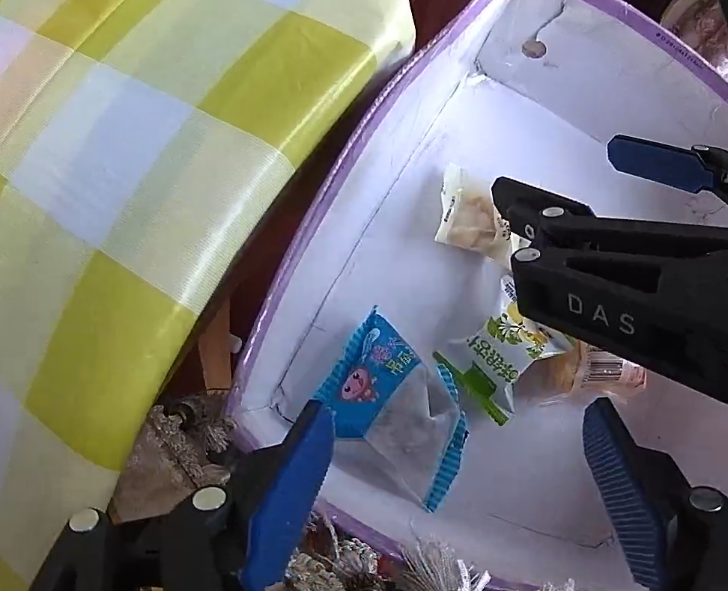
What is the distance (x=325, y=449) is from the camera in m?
0.113

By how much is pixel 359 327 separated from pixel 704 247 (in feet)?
0.652

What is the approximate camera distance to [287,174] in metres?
0.150

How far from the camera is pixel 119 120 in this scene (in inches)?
5.54

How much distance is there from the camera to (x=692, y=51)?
8.39 inches

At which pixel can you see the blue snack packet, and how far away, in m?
(383, 395), 0.225 m

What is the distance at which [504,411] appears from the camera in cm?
25.3

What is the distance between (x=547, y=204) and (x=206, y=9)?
156mm

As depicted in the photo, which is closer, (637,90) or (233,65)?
(233,65)

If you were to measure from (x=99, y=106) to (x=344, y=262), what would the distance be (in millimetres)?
166

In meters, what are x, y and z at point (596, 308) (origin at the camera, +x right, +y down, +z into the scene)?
(0.058, 0.003, 0.105)

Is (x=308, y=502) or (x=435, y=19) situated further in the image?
(x=435, y=19)

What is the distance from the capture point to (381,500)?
211 millimetres

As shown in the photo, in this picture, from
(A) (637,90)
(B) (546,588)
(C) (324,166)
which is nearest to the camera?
(B) (546,588)

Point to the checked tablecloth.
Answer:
[46,132]

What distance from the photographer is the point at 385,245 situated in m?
0.286

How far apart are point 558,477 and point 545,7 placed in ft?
1.012

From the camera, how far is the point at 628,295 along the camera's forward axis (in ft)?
0.311

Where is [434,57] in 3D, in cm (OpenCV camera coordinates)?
(2.9, -11.4, 19.8)
